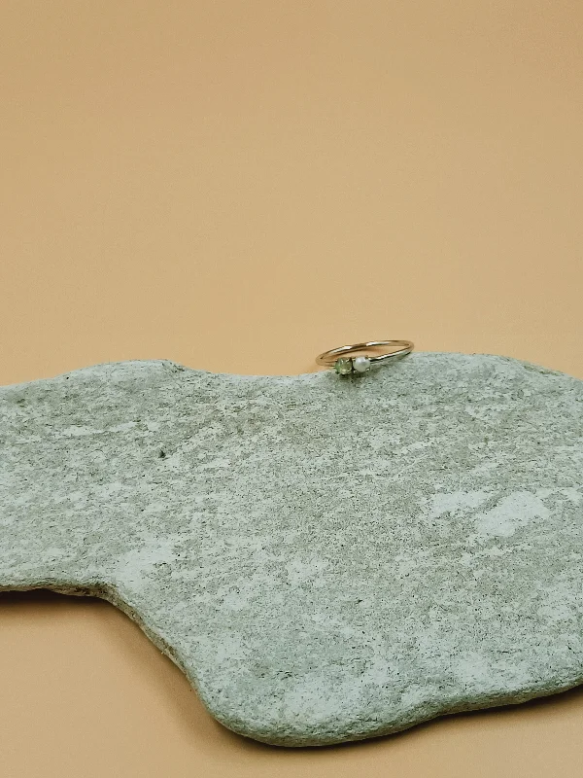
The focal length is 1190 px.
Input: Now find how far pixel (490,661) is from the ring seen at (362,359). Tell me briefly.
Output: Straight-line distance, the ring seen at (362,359) to pixel (490,661): 0.062 m.
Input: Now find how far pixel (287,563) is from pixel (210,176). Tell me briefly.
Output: Straight-line distance, pixel (210,176) to pixel (287,563): 0.095 m.
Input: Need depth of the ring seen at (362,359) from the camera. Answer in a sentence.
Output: The ring seen at (362,359) sits 0.228 m from the camera.
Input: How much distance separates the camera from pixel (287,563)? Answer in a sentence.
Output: Seen from the camera, pixel (287,563) lies at a depth of 0.211 m.
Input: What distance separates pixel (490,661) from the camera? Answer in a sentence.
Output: The picture puts pixel (490,661) at a depth of 0.198 m.
